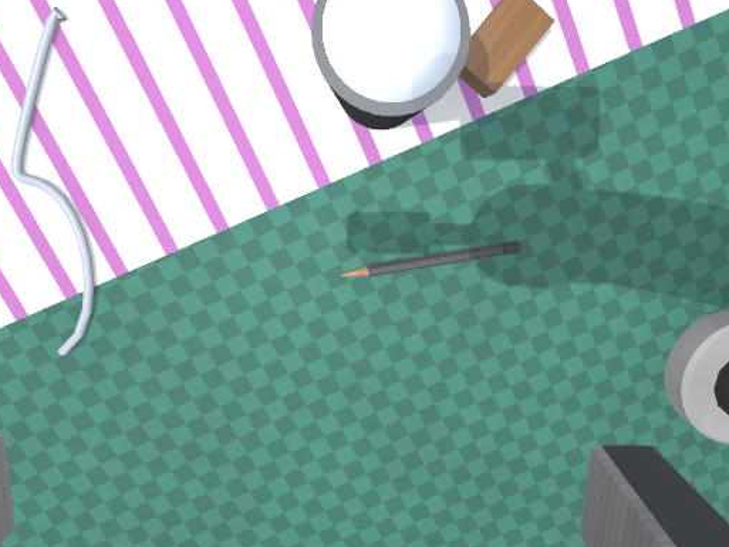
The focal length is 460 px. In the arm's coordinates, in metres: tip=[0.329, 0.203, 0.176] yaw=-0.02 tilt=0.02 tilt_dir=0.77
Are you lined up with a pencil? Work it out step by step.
Pencil: pixel (438, 259)
Spot straight below the gripper: (350, 239)
Offset right in the image ≈ 0.057 m
Offset up in the image ≈ -0.010 m
Image right, in the arm's axes = (cos(yaw), sin(yaw)) = (cos(-0.02), sin(-0.02)) = (1.000, -0.020)
Image up, in the arm's axes = (-sin(yaw), cos(yaw)) = (0.020, 1.000)
Move = offset right * image right + offset up * image up = 0.057 * (1.000, -0.020) + (-0.010) * (0.020, 1.000) = (0.057, -0.011) m
Target = tip + move = (0.329, 0.203) + (0.057, -0.011) = (0.386, 0.192) m
Length of the move = sqrt(0.057^2 + (-0.011)^2) = 0.058 m
Lined up (within 0.02 m)? 0.058 >= 0.02, so no
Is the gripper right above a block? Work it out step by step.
Block: pixel (503, 41)
Spot straight below the gripper: (350, 239)
Offset right in the image ≈ 0.084 m
Offset up in the image ≈ 0.120 m
Image right, in the arm's axes = (cos(yaw), sin(yaw)) = (cos(-0.02), sin(-0.02)) = (1.000, -0.020)
Image up, in the arm's axes = (-sin(yaw), cos(yaw)) = (0.020, 1.000)
Move = offset right * image right + offset up * image up = 0.084 * (1.000, -0.020) + 0.120 * (0.020, 1.000) = (0.086, 0.118) m
Target = tip + move = (0.329, 0.203) + (0.086, 0.118) = (0.415, 0.321) m
Length of the move = sqrt(0.086^2 + 0.118^2) = 0.146 m
Lined up (within 0.02 m)? 0.146 >= 0.02, so no
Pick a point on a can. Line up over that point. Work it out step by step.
Can: pixel (390, 36)
Spot straight below the gripper: (350, 239)
Offset right in the image ≈ 0.016 m
Offset up in the image ≈ 0.095 m
Image right, in the arm's axes = (cos(yaw), sin(yaw)) = (cos(-0.02), sin(-0.02)) = (1.000, -0.020)
Image up, in the arm's axes = (-sin(yaw), cos(yaw)) = (0.020, 1.000)
Move = offset right * image right + offset up * image up = 0.016 * (1.000, -0.020) + 0.095 * (0.020, 1.000) = (0.018, 0.095) m
Target = tip + move = (0.329, 0.203) + (0.018, 0.095) = (0.347, 0.298) m
Length of the move = sqrt(0.018^2 + 0.095^2) = 0.097 m
Lined up already (within 0.02 m)? 0.097 >= 0.02, so no
